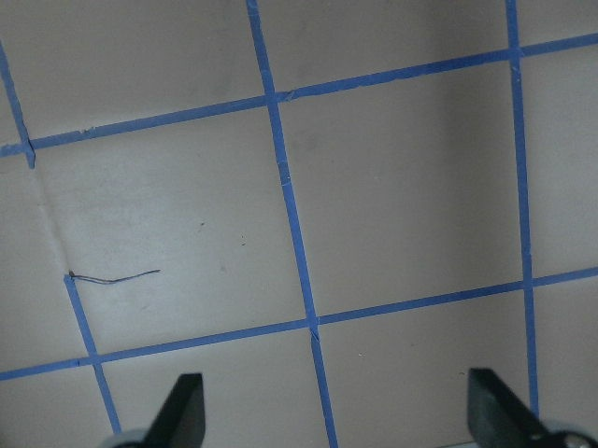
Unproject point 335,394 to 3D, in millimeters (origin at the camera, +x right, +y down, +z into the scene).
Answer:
(41, 198, 505)

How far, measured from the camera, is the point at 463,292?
47.8 centimetres

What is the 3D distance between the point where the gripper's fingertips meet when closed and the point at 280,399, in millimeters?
376

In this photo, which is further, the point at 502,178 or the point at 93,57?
the point at 502,178

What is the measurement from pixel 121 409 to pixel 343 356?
10.46 inches

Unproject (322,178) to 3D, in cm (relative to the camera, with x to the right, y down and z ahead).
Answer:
(2.2, -4.6, 44.4)

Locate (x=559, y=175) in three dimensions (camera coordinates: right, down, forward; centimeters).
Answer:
(26.7, -5.0, 44.9)

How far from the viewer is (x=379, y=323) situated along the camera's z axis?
0.484 metres

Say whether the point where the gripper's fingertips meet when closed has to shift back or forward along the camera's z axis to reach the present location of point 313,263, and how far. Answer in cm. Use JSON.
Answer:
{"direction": "forward", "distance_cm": 30.6}

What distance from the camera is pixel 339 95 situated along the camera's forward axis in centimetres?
42.5

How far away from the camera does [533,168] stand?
44.6cm

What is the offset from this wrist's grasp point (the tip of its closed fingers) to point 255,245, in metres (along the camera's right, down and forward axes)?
(-0.060, -0.035, 0.300)

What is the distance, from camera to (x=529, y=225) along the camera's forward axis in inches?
18.14

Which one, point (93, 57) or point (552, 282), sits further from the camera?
point (552, 282)

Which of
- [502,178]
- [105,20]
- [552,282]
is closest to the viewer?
[105,20]

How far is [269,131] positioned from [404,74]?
0.142 m

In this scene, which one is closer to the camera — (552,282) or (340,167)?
(340,167)

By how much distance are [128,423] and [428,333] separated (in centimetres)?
36.3

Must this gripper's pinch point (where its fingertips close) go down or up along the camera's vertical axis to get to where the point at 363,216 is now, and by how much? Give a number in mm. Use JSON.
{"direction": "up", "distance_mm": 66}

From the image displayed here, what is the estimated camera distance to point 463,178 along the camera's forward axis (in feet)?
1.467

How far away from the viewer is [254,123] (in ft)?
1.411

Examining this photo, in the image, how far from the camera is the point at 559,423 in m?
0.521

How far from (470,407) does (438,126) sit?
34.1 centimetres

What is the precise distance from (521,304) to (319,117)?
0.305 metres

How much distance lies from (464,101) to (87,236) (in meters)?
0.409

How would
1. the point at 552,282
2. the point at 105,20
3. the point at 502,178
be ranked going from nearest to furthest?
the point at 105,20 < the point at 502,178 < the point at 552,282

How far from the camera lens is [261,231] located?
17.98 inches
